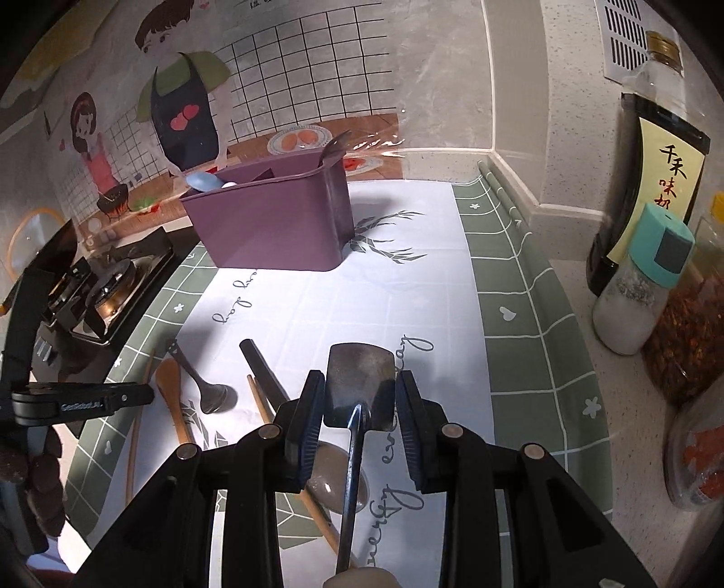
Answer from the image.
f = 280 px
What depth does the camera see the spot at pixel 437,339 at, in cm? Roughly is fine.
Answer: About 20 cm from the camera.
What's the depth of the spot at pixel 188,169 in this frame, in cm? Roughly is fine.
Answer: The camera is 45 cm from the spot at pixel 188,169.
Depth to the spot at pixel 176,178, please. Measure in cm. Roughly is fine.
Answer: 46 cm, roughly.
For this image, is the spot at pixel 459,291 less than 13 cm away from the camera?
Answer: no
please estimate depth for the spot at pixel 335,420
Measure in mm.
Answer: Close to 110 mm.
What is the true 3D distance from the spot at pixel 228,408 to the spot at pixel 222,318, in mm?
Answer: I get 106 mm.
